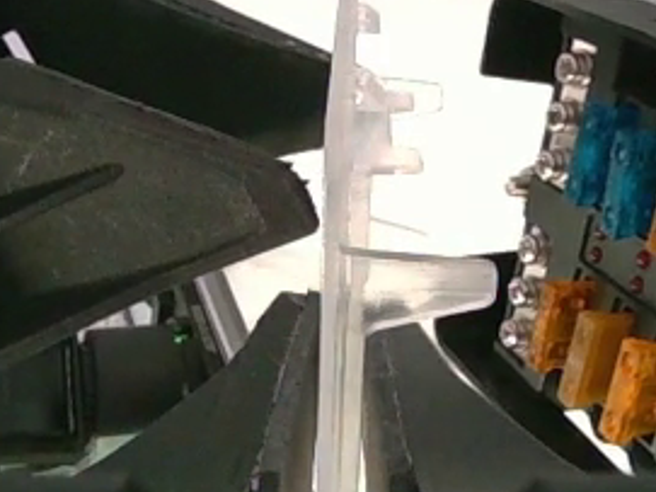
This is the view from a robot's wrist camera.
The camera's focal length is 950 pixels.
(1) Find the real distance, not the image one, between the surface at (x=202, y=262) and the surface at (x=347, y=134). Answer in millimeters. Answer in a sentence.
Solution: My estimate is 47 mm.
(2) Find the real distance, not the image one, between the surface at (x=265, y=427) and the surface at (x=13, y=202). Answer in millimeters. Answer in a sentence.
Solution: My estimate is 101 mm.
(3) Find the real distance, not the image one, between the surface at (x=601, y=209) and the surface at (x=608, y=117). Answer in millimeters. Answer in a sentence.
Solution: My estimate is 17 mm.
